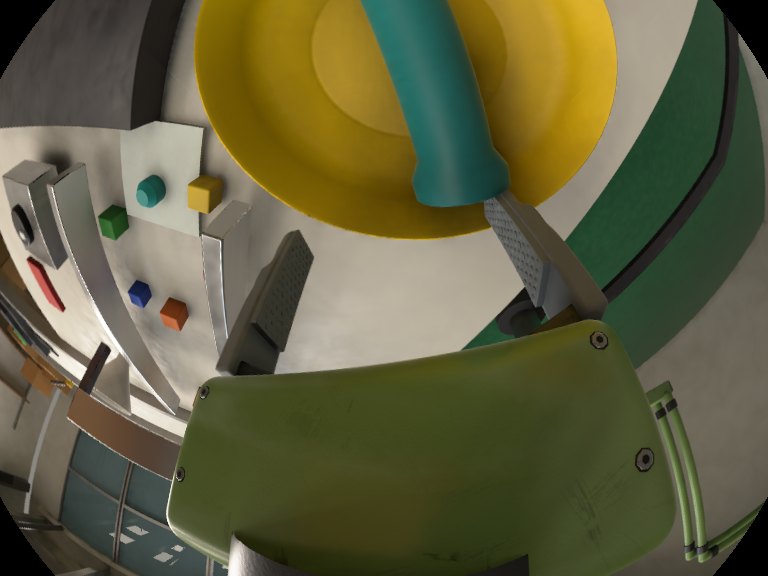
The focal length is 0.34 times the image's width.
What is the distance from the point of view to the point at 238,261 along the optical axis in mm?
168

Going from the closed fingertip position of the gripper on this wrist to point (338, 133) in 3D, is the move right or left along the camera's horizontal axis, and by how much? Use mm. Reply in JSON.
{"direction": "left", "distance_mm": 32}

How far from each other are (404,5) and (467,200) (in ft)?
0.308

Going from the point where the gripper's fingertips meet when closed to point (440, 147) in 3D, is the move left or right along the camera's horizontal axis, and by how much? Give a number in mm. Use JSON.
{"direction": "right", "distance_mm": 21}

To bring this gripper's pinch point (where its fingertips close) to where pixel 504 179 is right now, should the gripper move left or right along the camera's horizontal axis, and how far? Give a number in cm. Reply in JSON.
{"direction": "right", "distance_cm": 5.3}

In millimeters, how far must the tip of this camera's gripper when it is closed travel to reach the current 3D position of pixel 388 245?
69

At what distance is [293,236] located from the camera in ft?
0.457

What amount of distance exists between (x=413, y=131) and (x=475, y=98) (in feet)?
0.109

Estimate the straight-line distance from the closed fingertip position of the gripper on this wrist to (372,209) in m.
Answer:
0.016

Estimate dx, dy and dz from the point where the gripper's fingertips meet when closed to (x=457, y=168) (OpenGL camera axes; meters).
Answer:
(0.028, 0.015, 0.037)

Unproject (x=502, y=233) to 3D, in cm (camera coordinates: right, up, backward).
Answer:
(5.5, 2.5, -11.2)

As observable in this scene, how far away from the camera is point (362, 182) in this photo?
153mm

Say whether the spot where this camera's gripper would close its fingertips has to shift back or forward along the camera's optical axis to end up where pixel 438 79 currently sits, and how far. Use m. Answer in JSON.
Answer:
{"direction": "back", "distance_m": 0.058}

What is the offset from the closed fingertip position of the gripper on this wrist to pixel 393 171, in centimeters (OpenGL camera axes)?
(0.2, 3.6, -1.2)

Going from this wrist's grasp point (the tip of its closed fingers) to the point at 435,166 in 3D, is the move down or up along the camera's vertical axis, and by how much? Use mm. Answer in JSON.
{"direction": "up", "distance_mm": 18}

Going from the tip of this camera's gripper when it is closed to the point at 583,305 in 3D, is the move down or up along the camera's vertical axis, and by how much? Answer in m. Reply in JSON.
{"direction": "down", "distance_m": 0.042}

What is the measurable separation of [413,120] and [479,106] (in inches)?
1.22

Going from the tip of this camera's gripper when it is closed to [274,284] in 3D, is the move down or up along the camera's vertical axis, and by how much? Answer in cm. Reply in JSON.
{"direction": "down", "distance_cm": 3.6}

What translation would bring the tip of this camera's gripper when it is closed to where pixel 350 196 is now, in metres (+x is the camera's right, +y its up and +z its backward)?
(-0.024, 0.017, -0.007)

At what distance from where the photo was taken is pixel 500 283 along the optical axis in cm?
23.8
